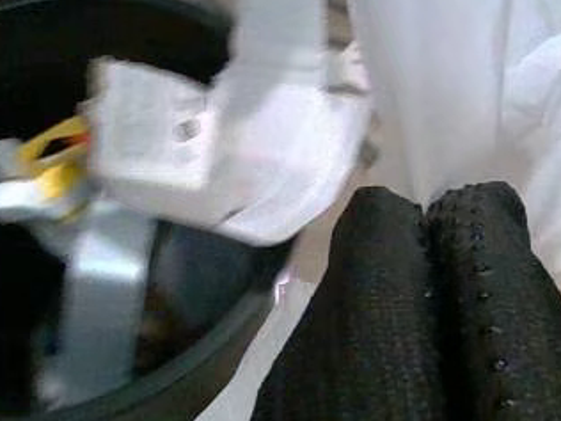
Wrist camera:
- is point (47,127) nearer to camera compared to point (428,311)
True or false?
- False.
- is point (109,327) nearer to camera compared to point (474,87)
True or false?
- False.
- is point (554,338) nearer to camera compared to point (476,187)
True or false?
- True.
